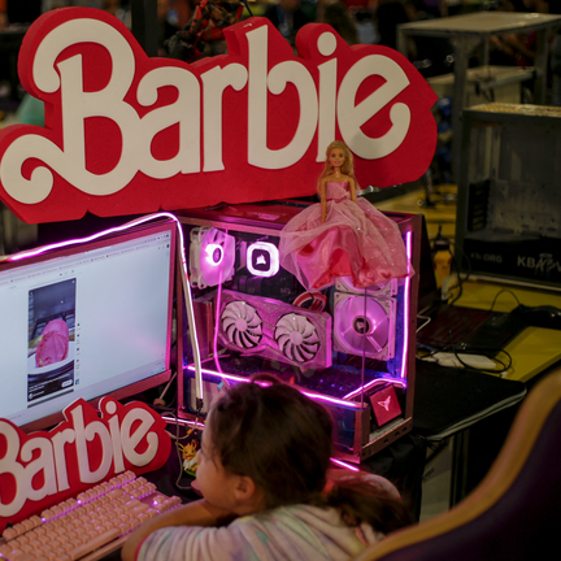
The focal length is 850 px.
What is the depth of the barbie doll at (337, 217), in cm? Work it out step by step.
Edge pixels: (330, 142), (330, 285)
Physical span ≈ 25.1 cm
Span in the image = 285 − 142 = 143 px
Depth = focal length × physical span / span in the image = 850 × 25.1 / 143 = 149.2 cm
